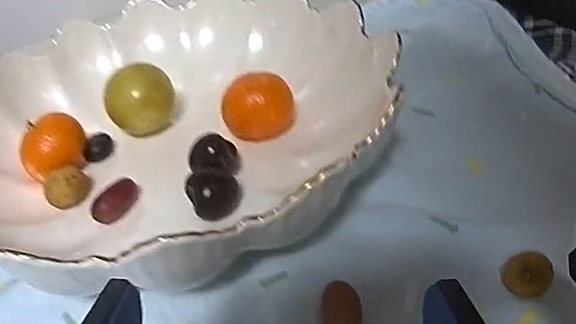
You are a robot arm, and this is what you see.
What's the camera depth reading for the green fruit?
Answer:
around 31.2cm
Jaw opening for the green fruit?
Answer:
around 4.7cm
